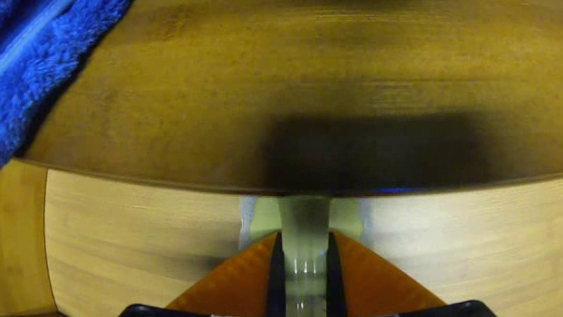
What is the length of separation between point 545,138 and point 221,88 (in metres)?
0.097

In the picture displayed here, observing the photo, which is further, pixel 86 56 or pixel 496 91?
pixel 86 56

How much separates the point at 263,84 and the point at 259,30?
22 mm

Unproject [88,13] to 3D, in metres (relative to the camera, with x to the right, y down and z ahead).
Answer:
(-0.076, -0.058, 0.089)

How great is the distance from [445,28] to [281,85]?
57 mm

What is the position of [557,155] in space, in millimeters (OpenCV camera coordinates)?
(80, 3, 65)

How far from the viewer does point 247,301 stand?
0.289 feet

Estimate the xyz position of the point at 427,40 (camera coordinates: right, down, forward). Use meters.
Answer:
(0.044, -0.040, 0.080)

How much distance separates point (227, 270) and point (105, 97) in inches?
3.16

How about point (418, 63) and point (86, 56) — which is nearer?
point (418, 63)

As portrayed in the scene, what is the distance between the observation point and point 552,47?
7.2 centimetres

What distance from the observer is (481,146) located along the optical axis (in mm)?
70

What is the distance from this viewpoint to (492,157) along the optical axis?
69 mm

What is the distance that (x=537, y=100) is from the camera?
0.226ft

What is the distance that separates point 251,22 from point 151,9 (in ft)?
0.146

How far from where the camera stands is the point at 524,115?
0.069 meters

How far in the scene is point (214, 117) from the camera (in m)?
0.084

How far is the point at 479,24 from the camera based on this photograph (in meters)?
0.078

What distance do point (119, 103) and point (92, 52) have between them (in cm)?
3.5

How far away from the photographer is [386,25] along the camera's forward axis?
0.274 ft
